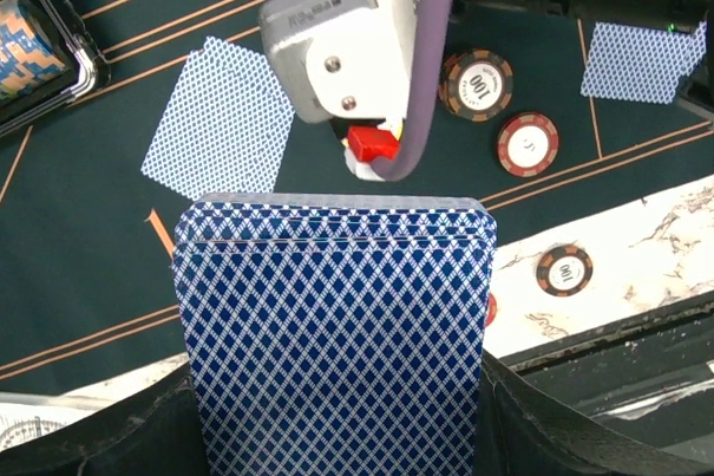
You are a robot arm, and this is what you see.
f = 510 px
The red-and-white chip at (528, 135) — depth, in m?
0.33 metres
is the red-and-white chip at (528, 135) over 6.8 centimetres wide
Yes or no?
no
